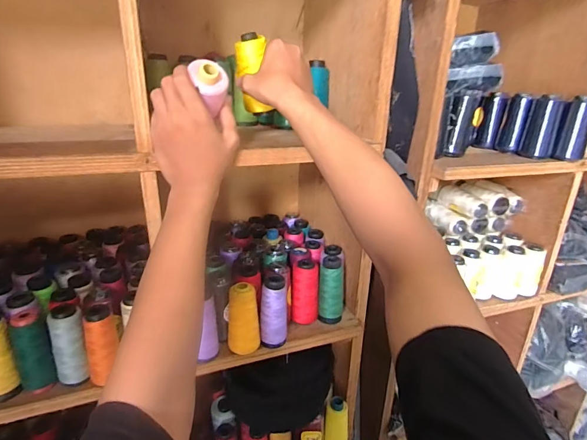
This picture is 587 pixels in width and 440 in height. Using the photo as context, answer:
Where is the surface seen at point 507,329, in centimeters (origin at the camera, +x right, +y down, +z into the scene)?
(51.0, 26.3, 86.5)

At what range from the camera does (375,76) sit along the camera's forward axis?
1.752 ft

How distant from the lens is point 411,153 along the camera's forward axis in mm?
617

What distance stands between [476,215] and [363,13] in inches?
18.29

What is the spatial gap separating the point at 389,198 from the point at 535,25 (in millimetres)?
704

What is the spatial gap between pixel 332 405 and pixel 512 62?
842 mm

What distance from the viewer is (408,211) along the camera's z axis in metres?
0.320

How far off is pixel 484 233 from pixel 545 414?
0.717 meters

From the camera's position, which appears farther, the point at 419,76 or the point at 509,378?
the point at 419,76

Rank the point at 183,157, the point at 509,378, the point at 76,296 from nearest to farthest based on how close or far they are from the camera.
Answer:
1. the point at 509,378
2. the point at 183,157
3. the point at 76,296

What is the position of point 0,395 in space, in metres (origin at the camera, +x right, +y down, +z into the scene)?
(-0.383, 0.230, 0.457)

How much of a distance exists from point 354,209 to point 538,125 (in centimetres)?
53.3

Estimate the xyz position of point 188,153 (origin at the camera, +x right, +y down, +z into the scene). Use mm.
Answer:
(-120, -75, 401)

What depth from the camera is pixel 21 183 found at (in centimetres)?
65.8

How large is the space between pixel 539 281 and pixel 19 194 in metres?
1.063

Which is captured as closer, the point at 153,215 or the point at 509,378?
the point at 509,378

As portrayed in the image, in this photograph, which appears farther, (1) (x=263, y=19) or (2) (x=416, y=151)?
(1) (x=263, y=19)

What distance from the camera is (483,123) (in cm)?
77.6

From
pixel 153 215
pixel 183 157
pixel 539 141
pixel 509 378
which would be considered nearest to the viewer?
pixel 509 378

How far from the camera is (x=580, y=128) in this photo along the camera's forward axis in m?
0.659

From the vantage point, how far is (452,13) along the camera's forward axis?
0.528 meters

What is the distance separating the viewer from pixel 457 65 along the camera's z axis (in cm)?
62.9

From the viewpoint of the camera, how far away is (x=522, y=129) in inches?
27.55
